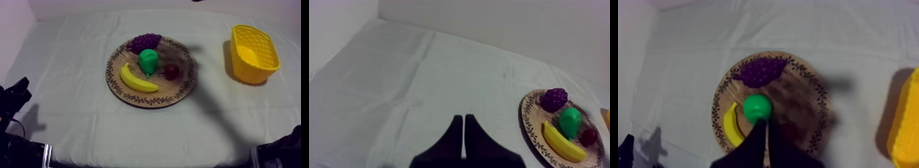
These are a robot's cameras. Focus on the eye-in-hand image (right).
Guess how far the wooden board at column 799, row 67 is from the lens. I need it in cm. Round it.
Roughly 39 cm.
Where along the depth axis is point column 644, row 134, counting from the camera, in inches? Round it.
21 in from the camera.
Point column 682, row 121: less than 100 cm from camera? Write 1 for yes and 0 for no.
1
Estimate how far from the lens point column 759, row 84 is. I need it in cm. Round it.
Depth: 40 cm.
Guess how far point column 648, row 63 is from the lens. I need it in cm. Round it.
The camera is 60 cm from point column 648, row 63.
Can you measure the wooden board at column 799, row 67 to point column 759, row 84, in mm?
My estimate is 100 mm.
